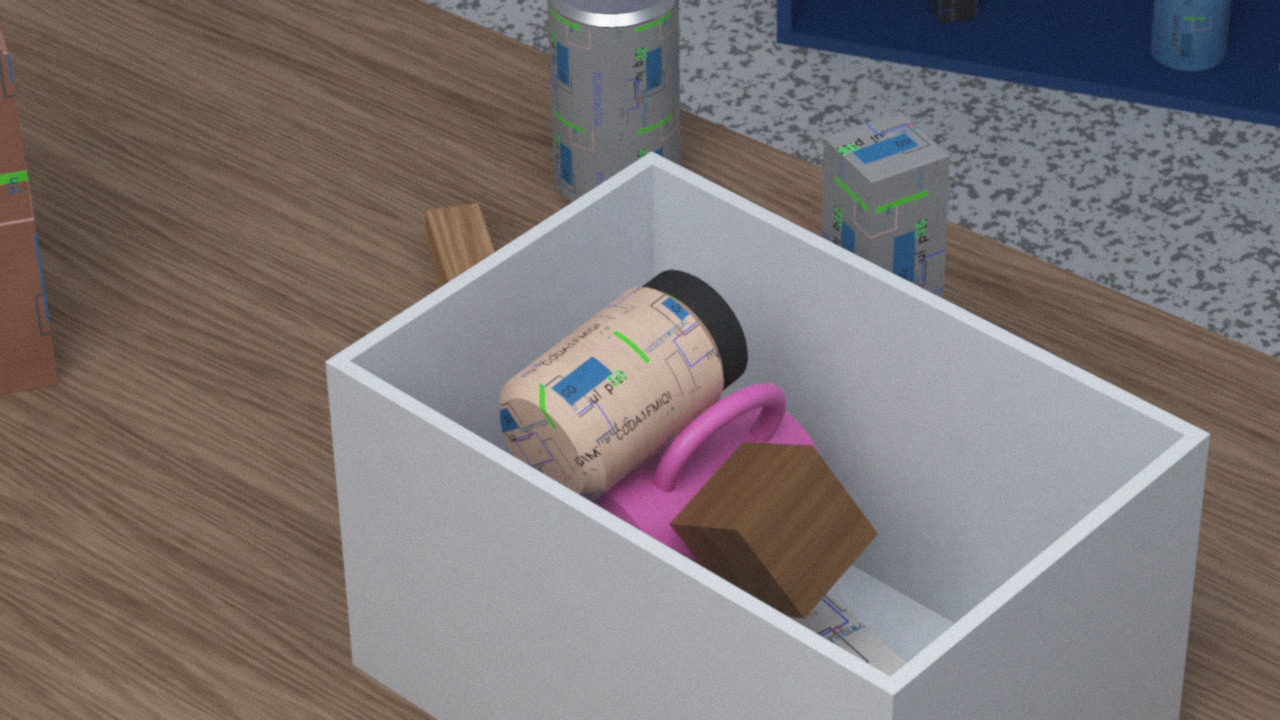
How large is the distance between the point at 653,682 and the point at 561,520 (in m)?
0.075

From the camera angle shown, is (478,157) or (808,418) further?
(478,157)

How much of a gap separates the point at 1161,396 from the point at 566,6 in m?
0.350

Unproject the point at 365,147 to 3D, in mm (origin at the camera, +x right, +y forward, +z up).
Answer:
(-146, 1874, 113)

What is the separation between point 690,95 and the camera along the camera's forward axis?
3.180m

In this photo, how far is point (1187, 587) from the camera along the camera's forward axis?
1455 mm

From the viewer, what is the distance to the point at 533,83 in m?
1.920

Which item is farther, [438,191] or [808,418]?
[438,191]

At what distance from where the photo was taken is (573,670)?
1437 mm

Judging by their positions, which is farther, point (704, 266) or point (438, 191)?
point (438, 191)

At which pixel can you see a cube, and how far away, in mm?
[775, 525], 1432 mm

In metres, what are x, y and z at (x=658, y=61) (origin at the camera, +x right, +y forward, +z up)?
(0.009, 1.769, 0.149)

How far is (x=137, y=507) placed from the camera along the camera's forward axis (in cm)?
164.6

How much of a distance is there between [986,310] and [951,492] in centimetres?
24.3

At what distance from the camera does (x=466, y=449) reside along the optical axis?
1.413 m

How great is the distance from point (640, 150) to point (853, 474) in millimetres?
291

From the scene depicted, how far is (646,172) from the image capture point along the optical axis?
1.561 metres

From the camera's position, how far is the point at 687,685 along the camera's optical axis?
4.543 feet
